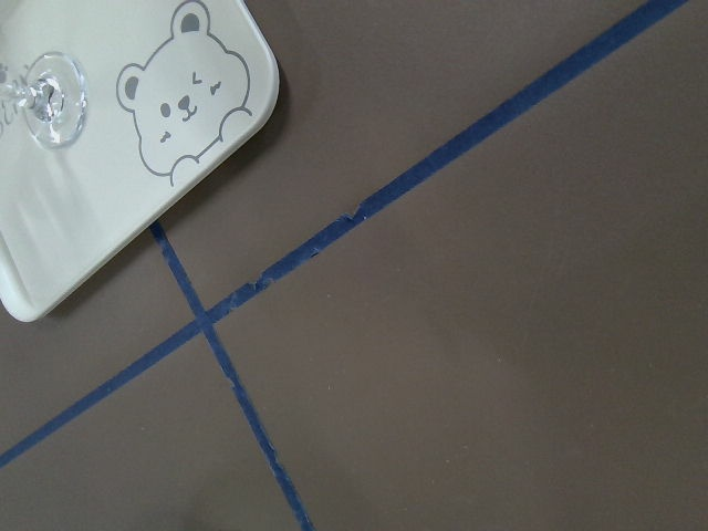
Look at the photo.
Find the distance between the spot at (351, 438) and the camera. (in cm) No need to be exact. 31 cm
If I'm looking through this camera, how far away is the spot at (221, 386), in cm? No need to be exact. 34 cm
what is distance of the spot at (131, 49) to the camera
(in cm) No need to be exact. 35 cm
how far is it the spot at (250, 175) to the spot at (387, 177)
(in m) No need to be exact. 0.09 m
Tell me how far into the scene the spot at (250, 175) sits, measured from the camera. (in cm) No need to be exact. 32 cm
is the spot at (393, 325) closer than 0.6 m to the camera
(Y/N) Y
